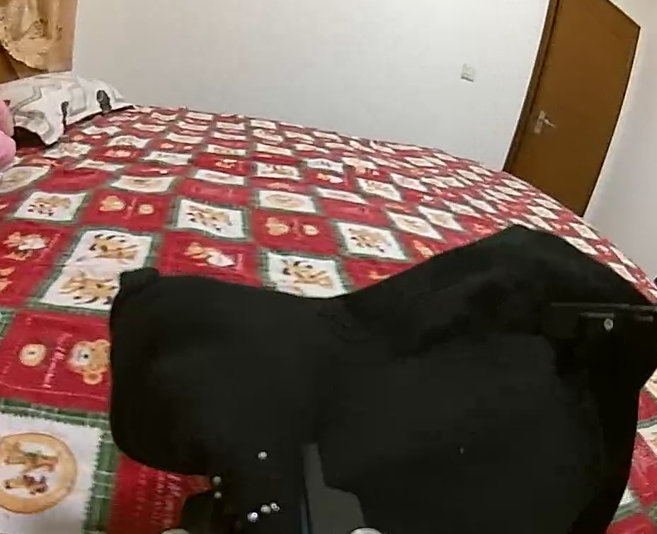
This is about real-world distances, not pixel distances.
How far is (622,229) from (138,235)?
320.8 centimetres

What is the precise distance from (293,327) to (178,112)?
47.73 inches

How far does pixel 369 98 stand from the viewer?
2.259 meters

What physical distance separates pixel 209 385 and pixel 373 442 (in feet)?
0.198

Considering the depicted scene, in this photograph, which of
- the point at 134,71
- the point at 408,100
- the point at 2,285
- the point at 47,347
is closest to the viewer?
the point at 47,347

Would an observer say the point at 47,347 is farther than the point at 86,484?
Yes

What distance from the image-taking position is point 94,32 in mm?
1625

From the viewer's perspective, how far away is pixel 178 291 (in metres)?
0.132

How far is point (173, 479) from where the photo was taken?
0.186 metres

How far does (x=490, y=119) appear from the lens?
8.111 feet

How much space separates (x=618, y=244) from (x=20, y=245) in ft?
10.859

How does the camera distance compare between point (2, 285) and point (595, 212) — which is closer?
point (2, 285)

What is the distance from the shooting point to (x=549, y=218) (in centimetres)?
111.2

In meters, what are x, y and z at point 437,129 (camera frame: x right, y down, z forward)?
(0.655, -0.824, 2.437)

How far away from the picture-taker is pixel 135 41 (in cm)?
177.5

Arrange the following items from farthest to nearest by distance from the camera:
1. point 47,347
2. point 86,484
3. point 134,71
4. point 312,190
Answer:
point 134,71 > point 312,190 > point 47,347 > point 86,484

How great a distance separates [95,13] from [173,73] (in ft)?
1.703

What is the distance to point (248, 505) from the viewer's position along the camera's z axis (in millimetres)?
88

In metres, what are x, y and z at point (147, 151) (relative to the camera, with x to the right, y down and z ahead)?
(-0.310, -0.215, 0.706)

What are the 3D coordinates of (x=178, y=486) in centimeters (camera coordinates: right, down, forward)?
(-7.3, 10.6, 18.3)

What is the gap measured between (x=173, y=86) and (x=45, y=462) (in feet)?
7.018

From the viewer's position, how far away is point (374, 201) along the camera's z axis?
2.418 feet

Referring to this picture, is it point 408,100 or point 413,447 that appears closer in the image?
point 413,447
